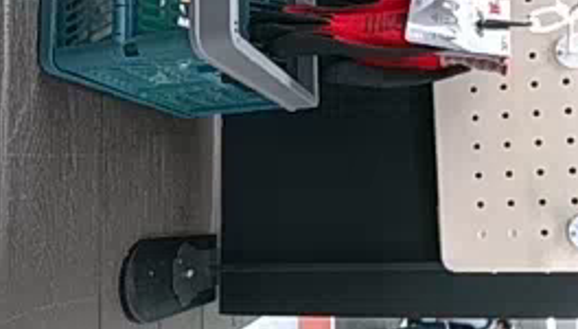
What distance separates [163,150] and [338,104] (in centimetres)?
19.3

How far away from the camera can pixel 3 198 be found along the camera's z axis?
31.4cm

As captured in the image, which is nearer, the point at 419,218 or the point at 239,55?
the point at 239,55

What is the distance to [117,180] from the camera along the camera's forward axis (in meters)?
0.417

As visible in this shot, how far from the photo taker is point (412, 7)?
392 mm

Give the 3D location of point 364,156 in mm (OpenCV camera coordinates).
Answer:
(83, -8, 517)

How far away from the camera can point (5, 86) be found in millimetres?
320

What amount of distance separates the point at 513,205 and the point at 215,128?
1.136 feet

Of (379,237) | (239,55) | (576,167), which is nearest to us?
(239,55)

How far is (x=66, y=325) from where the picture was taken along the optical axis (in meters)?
0.353

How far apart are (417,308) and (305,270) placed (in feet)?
0.416

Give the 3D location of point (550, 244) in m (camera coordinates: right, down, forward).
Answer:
(0.254, 0.078, 0.440)

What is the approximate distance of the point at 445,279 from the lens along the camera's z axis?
0.482m

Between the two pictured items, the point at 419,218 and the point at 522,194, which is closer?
the point at 522,194

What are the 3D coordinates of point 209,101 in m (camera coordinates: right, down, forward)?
(-0.074, -0.059, 0.455)

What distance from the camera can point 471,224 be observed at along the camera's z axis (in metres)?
0.465

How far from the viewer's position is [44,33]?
347 millimetres

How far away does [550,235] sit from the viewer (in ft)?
1.444

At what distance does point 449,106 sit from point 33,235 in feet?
1.252

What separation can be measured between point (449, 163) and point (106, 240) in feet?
1.075

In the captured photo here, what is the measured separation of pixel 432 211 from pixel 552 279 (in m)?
0.136

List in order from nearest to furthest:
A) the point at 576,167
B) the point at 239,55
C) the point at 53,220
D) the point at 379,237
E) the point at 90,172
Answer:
the point at 239,55
the point at 53,220
the point at 90,172
the point at 576,167
the point at 379,237
